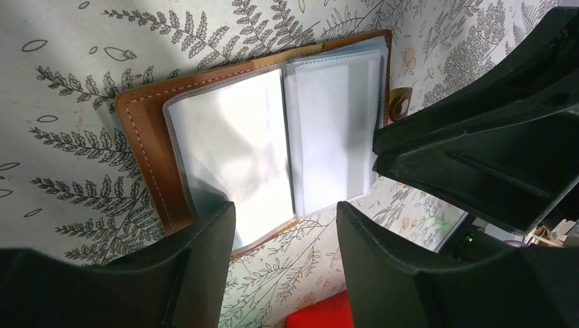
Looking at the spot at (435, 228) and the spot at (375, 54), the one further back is the spot at (435, 228).
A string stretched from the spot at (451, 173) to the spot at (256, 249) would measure 0.118 meters.
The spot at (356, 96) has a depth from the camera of 0.164 meters.
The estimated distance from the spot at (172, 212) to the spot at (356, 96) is 0.113 meters.
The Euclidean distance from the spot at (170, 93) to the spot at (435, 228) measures 0.348 meters.
